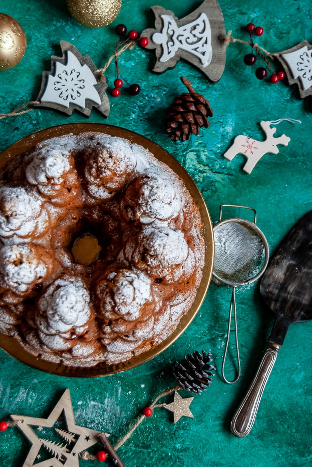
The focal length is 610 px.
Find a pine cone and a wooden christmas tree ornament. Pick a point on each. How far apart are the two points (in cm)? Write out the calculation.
Pine cone: at (187, 114), depth ≈ 67.5 cm
Wooden christmas tree ornament: at (74, 84), depth ≈ 68.8 cm
Offset in the image plane ≈ 13.2 cm
Depth offset = 68.8 - 67.5 = 1.3 cm
Straight-line distance = sqrt(offset in the image plane^2 + depth offset^2) = sqrt(13.2^2 + 1.3^2) = 13.3 cm
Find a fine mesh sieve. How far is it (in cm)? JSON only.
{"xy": [237, 263], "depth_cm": 69.5}
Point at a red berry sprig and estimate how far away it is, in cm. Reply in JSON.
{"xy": [141, 43], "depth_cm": 69.7}
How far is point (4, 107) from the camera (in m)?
0.684
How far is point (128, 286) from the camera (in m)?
0.545
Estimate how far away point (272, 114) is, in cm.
73.1
